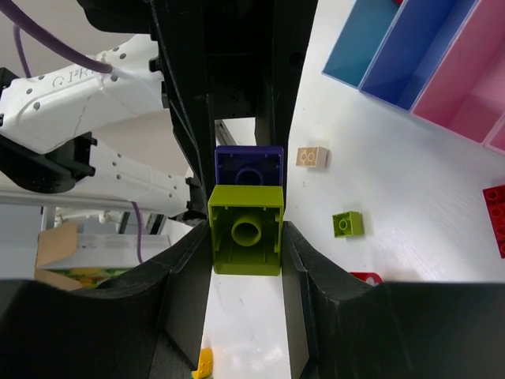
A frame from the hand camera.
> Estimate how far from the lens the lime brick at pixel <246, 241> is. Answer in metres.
0.135 metres
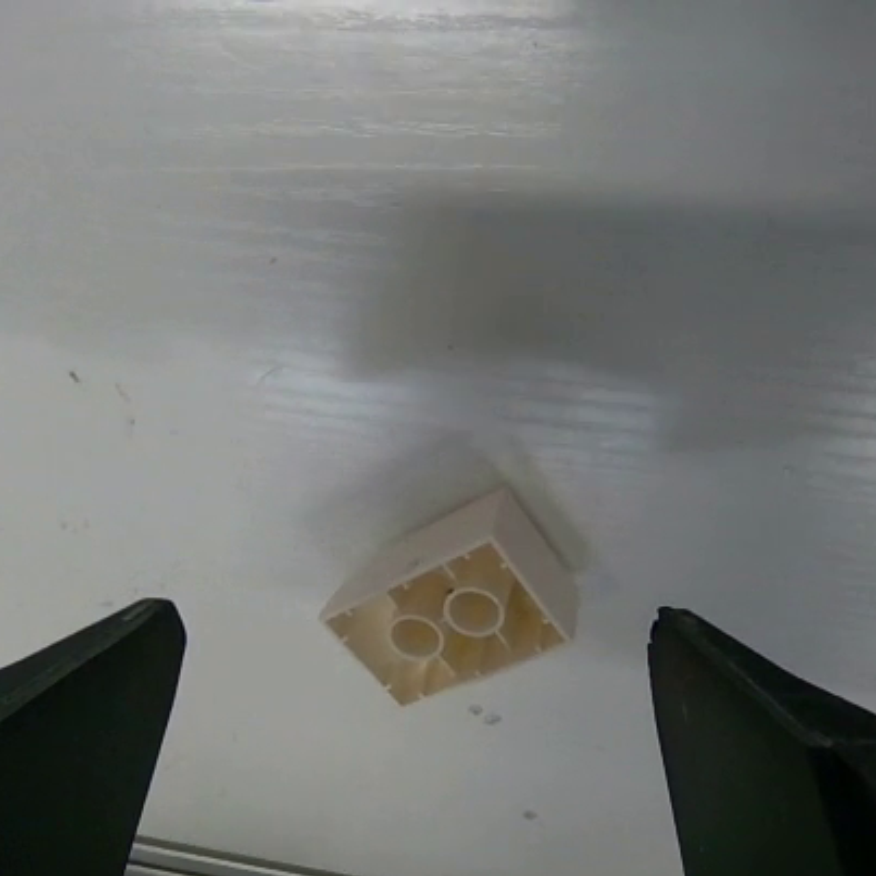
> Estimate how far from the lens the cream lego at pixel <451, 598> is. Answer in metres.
0.180 metres
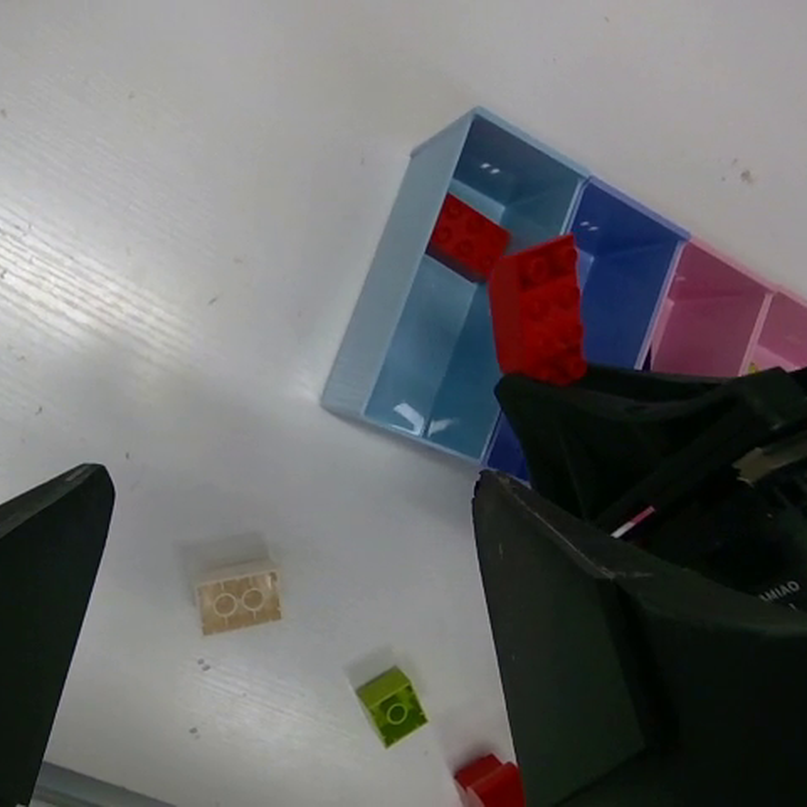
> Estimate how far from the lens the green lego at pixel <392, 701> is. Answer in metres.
0.404 metres
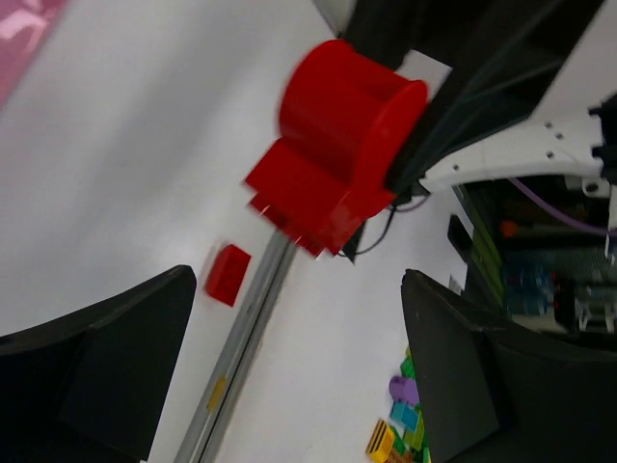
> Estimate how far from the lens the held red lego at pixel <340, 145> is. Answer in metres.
0.109 metres
